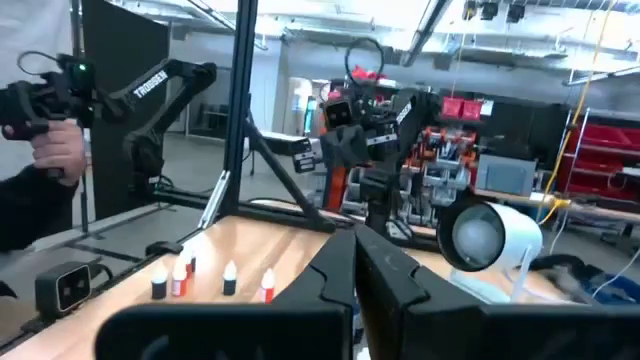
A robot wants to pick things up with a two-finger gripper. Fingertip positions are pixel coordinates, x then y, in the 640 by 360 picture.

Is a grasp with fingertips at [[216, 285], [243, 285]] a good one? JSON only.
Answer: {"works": true}

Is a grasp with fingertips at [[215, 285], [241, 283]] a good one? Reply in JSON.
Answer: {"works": true}

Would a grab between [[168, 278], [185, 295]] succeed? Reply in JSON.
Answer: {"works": true}

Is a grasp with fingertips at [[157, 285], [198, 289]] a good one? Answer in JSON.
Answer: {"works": false, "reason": "blocked"}

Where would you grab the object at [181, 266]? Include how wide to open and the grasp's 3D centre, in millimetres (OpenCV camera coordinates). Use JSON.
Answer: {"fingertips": [[167, 277], [194, 294]], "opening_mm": 62, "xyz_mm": [-197, 145, 450]}

